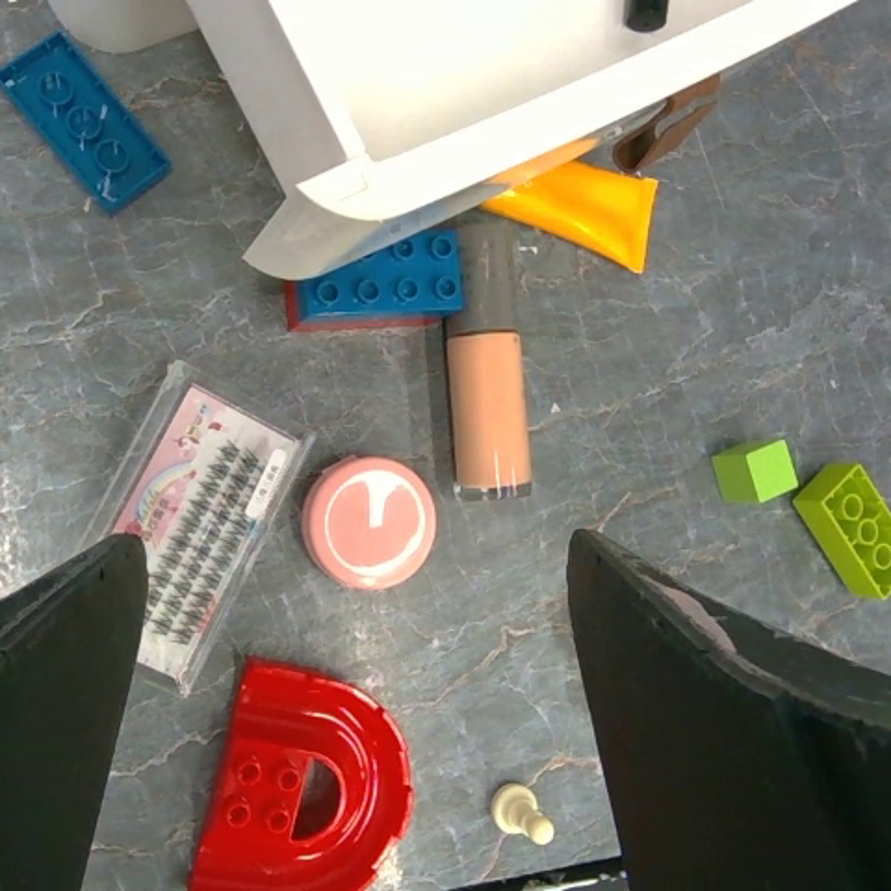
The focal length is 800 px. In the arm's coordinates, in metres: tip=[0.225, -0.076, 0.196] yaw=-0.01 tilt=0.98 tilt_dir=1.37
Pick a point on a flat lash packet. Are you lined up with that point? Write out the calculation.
Flat lash packet: pixel (203, 522)
Where the gripper would land if it went straight down: (230, 525)
Gap right in the image ~ -0.011 m
Gap up in the image ~ 0.001 m
Image right, in the arm's axes = (cos(yaw), sin(yaw)) = (cos(-0.01), sin(-0.01)) = (1.000, -0.010)
Image up, in the arm's axes = (-sin(yaw), cos(yaw)) = (0.010, 1.000)
Move = gap right * image right + gap up * image up = -0.011 * (1.000, -0.010) + 0.001 * (0.010, 1.000) = (-0.011, 0.001) m
New position = tip + move = (0.225, -0.076) + (-0.011, 0.001) = (0.214, -0.075) m
Length of the move = sqrt((-0.011)**2 + 0.001**2) = 0.011 m
Lined up (within 0.02 m)? 0.011 < 0.02, so yes
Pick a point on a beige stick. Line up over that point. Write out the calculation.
Beige stick: pixel (487, 379)
Where the gripper would land if it went straight down: (230, 525)
Gap right in the image ~ 0.102 m
Gap up in the image ~ 0.060 m
Image right, in the arm's axes = (cos(yaw), sin(yaw)) = (cos(-0.01), sin(-0.01)) = (1.000, -0.010)
Image up, in the arm's axes = (-sin(yaw), cos(yaw)) = (0.010, 1.000)
Move = gap right * image right + gap up * image up = 0.102 * (1.000, -0.010) + 0.060 * (0.010, 1.000) = (0.103, 0.059) m
New position = tip + move = (0.225, -0.076) + (0.103, 0.059) = (0.328, -0.017) m
Length of the move = sqrt(0.103**2 + 0.059**2) = 0.119 m
Lined up to begin with (within 0.02 m)? 0.119 >= 0.02, so no
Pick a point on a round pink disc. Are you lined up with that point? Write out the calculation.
Round pink disc: pixel (368, 522)
Where the gripper would land if it went straight down: (230, 525)
Gap right in the image ~ 0.054 m
Gap up in the image ~ 0.001 m
Image right, in the arm's axes = (cos(yaw), sin(yaw)) = (cos(-0.01), sin(-0.01)) = (1.000, -0.010)
Image up, in the arm's axes = (-sin(yaw), cos(yaw)) = (0.010, 1.000)
Move = gap right * image right + gap up * image up = 0.054 * (1.000, -0.010) + 0.001 * (0.010, 1.000) = (0.054, 0.000) m
New position = tip + move = (0.225, -0.076) + (0.054, 0.000) = (0.279, -0.076) m
Length of the move = sqrt(0.054**2 + 0.000**2) = 0.054 m
Lined up (within 0.02 m)? 0.054 >= 0.02, so no
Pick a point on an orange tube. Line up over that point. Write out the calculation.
Orange tube: pixel (581, 205)
Where the gripper would land if it went straight down: (230, 525)
Gap right in the image ~ 0.155 m
Gap up in the image ~ 0.144 m
Image right, in the arm's axes = (cos(yaw), sin(yaw)) = (cos(-0.01), sin(-0.01)) = (1.000, -0.010)
Image up, in the arm's axes = (-sin(yaw), cos(yaw)) = (0.010, 1.000)
Move = gap right * image right + gap up * image up = 0.155 * (1.000, -0.010) + 0.144 * (0.010, 1.000) = (0.156, 0.142) m
New position = tip + move = (0.225, -0.076) + (0.156, 0.142) = (0.381, 0.066) m
Length of the move = sqrt(0.156**2 + 0.142**2) = 0.211 m
Lined up to begin with (within 0.02 m)? 0.211 >= 0.02, so no
